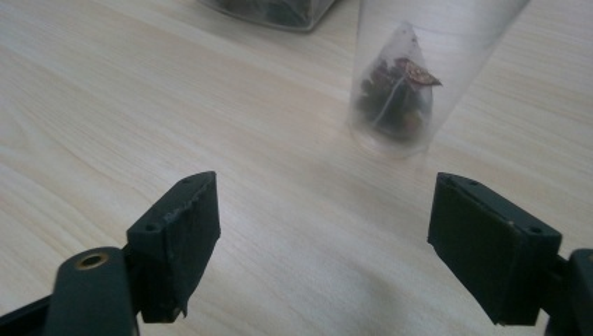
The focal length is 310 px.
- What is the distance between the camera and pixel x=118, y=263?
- 5.9 centimetres
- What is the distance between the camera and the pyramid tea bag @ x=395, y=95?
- 14.4 centimetres
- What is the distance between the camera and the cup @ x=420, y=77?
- 13.2 centimetres
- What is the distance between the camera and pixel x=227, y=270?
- 13.1 centimetres
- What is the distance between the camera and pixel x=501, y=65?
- 22.7 centimetres
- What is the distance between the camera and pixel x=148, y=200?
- 14.9 centimetres
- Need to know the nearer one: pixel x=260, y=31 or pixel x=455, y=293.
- pixel x=455, y=293
